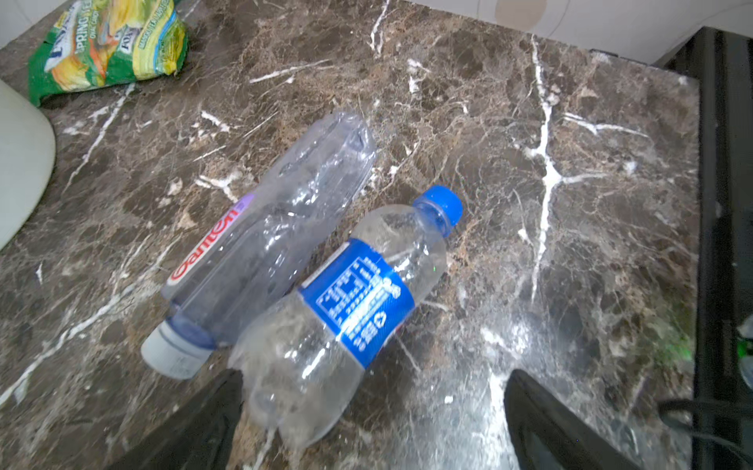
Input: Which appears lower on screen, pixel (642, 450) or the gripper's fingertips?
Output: In the image, pixel (642, 450) appears lower than the gripper's fingertips.
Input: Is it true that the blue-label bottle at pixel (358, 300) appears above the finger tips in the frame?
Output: Yes.
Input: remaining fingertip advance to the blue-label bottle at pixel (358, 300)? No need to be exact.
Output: Estimated 0.04 m.
